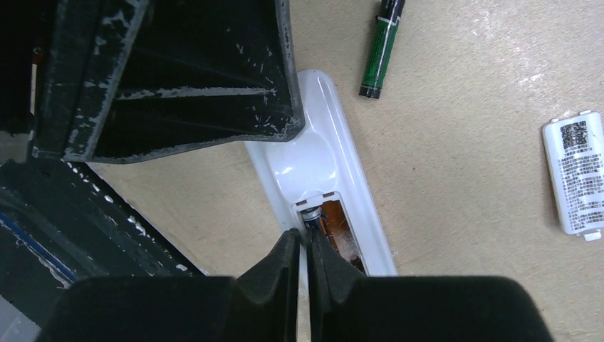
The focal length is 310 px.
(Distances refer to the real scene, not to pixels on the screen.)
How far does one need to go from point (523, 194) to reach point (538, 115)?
0.039 meters

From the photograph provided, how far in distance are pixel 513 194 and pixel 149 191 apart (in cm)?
19.6

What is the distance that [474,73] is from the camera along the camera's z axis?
0.463 ft

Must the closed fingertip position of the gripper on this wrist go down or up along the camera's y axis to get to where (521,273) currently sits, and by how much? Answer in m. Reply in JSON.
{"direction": "down", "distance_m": 0.027}

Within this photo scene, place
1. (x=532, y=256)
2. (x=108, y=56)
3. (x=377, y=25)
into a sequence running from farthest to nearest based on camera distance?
(x=532, y=256) > (x=377, y=25) > (x=108, y=56)

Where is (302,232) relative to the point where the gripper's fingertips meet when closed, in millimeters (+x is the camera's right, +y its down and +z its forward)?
(-1, 2, 2)

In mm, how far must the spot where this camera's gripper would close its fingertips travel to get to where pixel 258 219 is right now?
36

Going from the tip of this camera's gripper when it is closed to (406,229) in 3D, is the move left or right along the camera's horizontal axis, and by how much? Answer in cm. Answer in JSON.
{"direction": "right", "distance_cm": 5.5}

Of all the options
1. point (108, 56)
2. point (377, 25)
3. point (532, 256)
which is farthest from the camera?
point (532, 256)

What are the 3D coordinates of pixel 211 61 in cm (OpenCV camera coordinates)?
(-2.6, -3.0, 8.2)

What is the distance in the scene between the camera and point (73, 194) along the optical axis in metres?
0.179

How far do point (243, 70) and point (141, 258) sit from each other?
15.1cm

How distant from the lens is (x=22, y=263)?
7.52 inches

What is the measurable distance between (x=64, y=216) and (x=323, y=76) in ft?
0.569

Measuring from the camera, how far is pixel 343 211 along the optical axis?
0.479ft

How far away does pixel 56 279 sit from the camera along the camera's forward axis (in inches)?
7.51

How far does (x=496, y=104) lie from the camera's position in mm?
144

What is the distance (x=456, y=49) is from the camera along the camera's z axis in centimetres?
13.9

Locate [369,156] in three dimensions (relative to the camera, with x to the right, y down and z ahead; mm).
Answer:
(31, -10, 157)

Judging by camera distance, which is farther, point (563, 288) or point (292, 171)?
point (563, 288)

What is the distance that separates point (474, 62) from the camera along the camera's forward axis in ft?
0.459

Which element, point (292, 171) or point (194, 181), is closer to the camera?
point (292, 171)

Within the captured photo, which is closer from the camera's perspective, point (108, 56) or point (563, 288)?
point (108, 56)

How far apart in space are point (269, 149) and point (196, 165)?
0.052 m

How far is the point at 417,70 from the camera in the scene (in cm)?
14.3

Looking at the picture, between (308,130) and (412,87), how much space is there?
5.4 cm

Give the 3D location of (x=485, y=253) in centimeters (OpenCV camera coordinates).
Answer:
(9.6, 4.2, 16.6)
